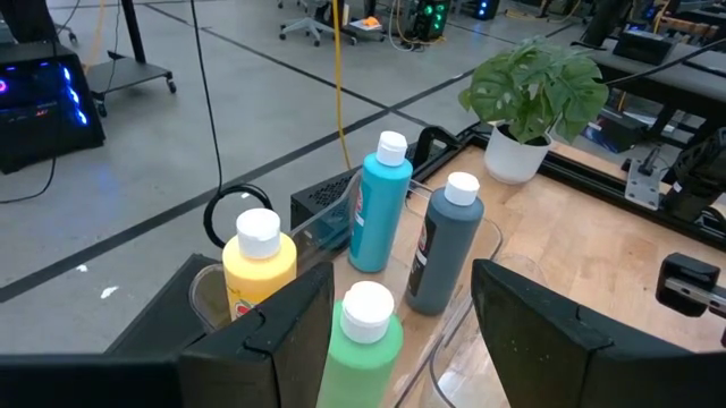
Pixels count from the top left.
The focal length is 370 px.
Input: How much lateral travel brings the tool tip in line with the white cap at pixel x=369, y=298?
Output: Left 0.9 centimeters
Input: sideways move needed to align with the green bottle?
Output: Left 1.0 centimeters
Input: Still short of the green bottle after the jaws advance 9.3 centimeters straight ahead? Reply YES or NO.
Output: NO
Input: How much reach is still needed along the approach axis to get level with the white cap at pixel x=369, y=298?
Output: 7.4 centimeters
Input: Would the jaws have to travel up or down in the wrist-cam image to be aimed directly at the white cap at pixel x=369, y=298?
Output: Down
